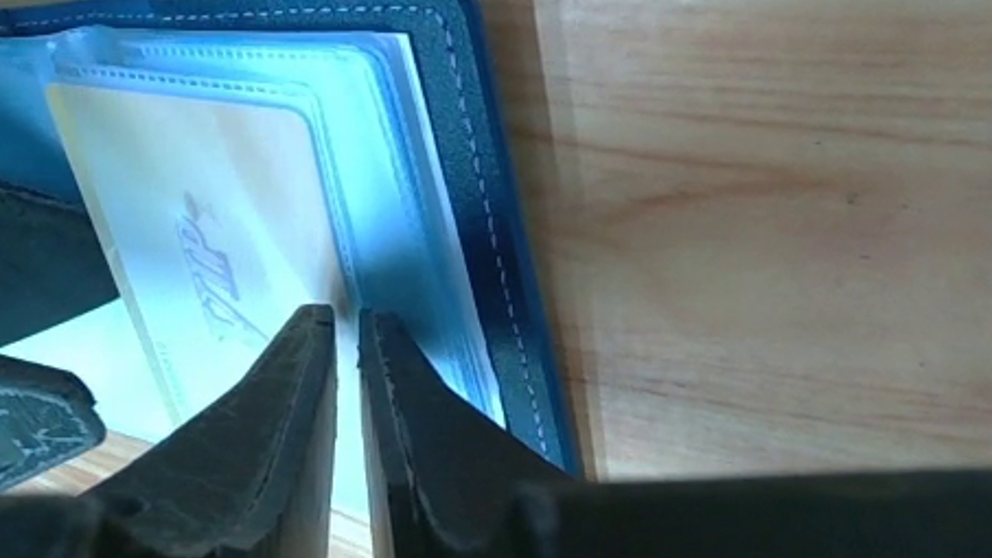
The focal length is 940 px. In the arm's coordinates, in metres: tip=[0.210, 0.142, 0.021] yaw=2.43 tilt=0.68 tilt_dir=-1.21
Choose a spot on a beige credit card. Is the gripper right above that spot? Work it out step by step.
Beige credit card: at (193, 165)
Going straight down, the gripper lands at: (372, 284)
Error right in the picture ~ -0.025 m
Error up in the picture ~ 0.020 m
Picture right, in the arm's axes = (cos(yaw), sin(yaw)) = (cos(2.43), sin(2.43)) = (-0.757, 0.653)
Picture up, in the arm's axes = (-sin(yaw), cos(yaw)) = (-0.653, -0.757)
Move = error right * picture right + error up * picture up = -0.025 * (-0.757, 0.653) + 0.020 * (-0.653, -0.757) = (0.006, -0.031) m
Target = tip + move = (0.210, 0.142) + (0.006, -0.031) = (0.216, 0.111) m
Length of the move = sqrt(0.006**2 + (-0.031)**2) = 0.032 m
Lined up (within 0.02 m)? 0.032 >= 0.02, so no
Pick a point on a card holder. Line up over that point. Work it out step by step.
Card holder: at (425, 9)
Going straight down, the gripper lands at: (372, 284)
Error right in the picture ~ 0.015 m
Error up in the picture ~ 0.054 m
Picture right, in the arm's axes = (cos(yaw), sin(yaw)) = (cos(2.43), sin(2.43)) = (-0.757, 0.653)
Picture up, in the arm's axes = (-sin(yaw), cos(yaw)) = (-0.653, -0.757)
Move = error right * picture right + error up * picture up = 0.015 * (-0.757, 0.653) + 0.054 * (-0.653, -0.757) = (-0.047, -0.031) m
Target = tip + move = (0.210, 0.142) + (-0.047, -0.031) = (0.163, 0.111) m
Length of the move = sqrt((-0.047)**2 + (-0.031)**2) = 0.056 m
Lined up before the move (within 0.02 m)? 0.056 >= 0.02, so no
